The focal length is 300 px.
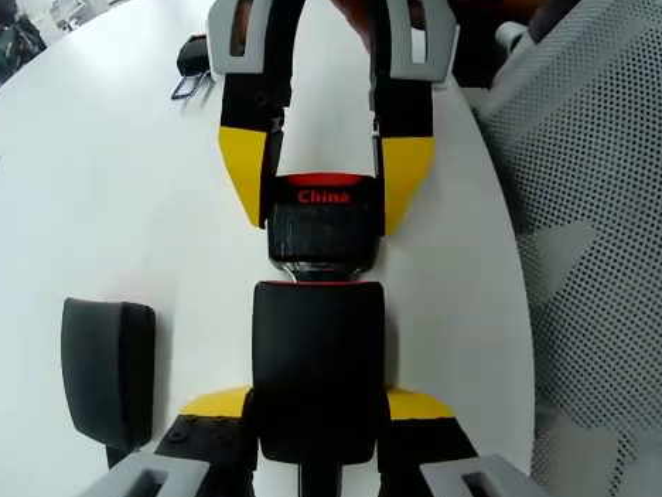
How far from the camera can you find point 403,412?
8.3cm

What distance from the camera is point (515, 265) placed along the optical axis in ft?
0.49

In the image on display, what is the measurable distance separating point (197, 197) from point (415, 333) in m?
0.14

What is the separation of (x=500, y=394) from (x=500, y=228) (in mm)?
93

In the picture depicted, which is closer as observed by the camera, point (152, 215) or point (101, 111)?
point (152, 215)

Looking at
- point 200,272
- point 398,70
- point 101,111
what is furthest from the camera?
point 101,111

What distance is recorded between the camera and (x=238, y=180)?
0.12 meters

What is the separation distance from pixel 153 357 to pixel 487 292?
178 mm

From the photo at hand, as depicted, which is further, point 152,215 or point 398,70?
point 152,215

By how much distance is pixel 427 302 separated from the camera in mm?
142

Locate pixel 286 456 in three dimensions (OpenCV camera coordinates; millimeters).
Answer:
(-16, 82, 96)

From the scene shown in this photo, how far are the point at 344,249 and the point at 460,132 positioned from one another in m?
0.13

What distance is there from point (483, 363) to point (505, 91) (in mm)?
184

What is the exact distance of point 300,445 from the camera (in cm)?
9.6

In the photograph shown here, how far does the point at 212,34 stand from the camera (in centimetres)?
9.2

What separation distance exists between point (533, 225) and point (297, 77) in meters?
0.20

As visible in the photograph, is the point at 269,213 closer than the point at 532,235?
Yes

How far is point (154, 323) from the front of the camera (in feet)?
0.44

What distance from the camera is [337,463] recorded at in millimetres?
97

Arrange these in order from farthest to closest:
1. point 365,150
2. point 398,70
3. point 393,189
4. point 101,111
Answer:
point 101,111
point 365,150
point 393,189
point 398,70

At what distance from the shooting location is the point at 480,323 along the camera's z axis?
0.452ft

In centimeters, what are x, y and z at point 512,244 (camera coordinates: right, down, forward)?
(10.7, -0.2, 15.3)

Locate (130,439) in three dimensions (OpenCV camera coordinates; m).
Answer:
(-0.094, 0.093, 0.098)
